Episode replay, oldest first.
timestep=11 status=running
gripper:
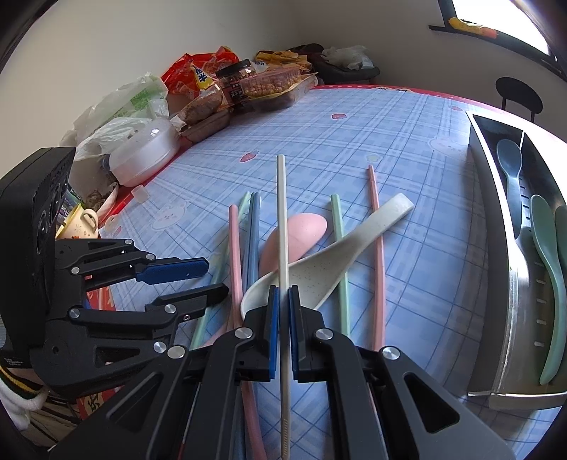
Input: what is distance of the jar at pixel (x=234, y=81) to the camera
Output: roughly 16.5 inches
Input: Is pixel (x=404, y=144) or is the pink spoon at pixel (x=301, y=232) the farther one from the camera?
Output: pixel (x=404, y=144)
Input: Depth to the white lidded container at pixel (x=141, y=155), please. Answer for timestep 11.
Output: roughly 15.0 inches
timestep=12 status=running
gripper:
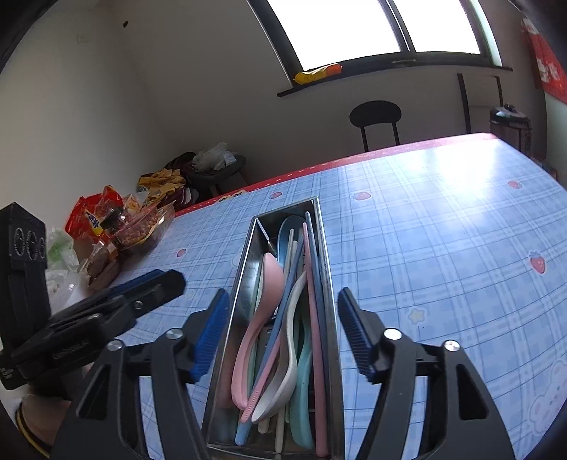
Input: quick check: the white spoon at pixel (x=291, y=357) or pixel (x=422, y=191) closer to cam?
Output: the white spoon at pixel (x=291, y=357)
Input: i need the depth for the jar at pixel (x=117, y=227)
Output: roughly 19.6 inches
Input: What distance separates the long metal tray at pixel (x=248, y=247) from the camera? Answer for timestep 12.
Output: roughly 9.9 inches
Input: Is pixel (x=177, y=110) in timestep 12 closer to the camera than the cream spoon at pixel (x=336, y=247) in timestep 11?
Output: nope
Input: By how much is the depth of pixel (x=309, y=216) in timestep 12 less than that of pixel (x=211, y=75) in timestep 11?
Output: 12.1 inches
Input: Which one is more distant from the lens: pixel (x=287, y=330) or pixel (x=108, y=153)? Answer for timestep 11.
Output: pixel (x=108, y=153)
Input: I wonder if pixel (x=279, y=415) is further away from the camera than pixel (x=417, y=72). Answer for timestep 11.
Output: nope
